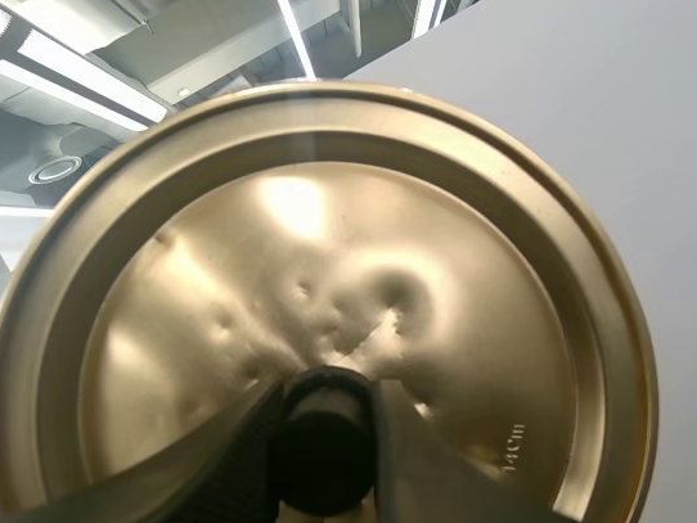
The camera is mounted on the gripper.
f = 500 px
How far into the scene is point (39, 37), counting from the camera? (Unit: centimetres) Depth: 164.8 cm.
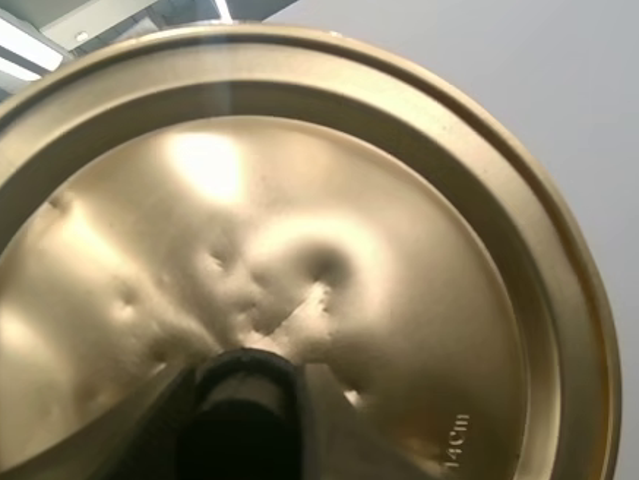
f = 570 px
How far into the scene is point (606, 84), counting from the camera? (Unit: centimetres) Depth: 32.0 cm.
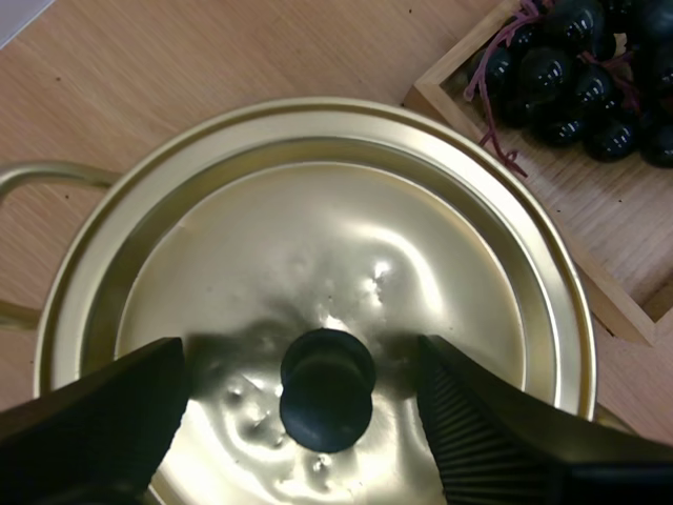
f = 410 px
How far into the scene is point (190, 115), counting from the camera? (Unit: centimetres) Depth: 19.4 cm.
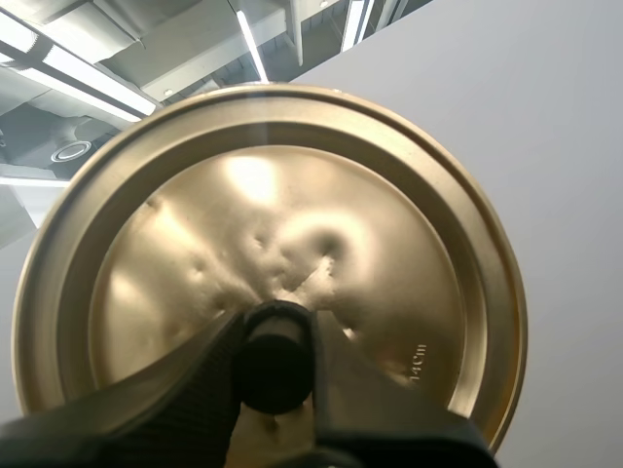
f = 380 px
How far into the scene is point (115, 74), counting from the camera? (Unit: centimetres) Depth: 201.2 cm.
